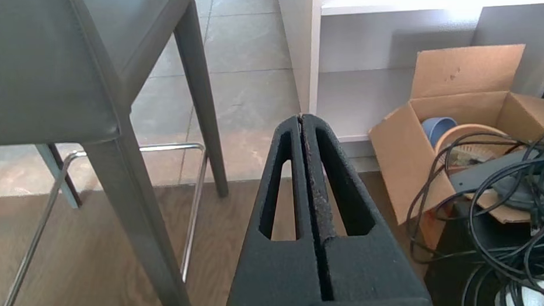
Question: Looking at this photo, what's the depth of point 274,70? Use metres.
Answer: It's about 1.460 metres away.

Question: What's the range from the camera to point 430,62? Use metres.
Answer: That's 0.831 metres.

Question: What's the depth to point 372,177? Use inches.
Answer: 40.1 inches, roughly.

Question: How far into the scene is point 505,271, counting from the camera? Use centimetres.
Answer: 48.4 centimetres, roughly.

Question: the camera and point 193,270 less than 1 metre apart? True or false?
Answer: true

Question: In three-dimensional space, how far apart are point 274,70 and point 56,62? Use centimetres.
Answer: ~121.0 centimetres

